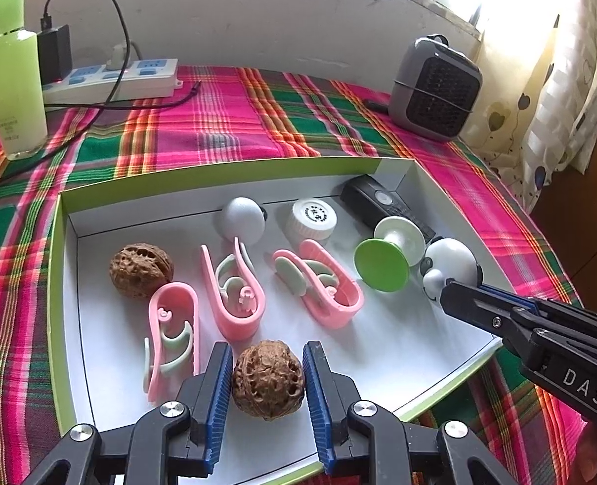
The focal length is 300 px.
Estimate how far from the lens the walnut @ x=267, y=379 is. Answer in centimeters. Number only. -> 9.8
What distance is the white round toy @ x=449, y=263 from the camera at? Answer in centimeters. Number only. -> 15.6
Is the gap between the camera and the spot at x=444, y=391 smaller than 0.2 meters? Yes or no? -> Yes
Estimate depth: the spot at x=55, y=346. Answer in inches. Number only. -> 3.0
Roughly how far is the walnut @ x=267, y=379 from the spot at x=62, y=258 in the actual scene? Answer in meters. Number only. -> 0.104
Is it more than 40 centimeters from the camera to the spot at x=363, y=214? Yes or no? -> No
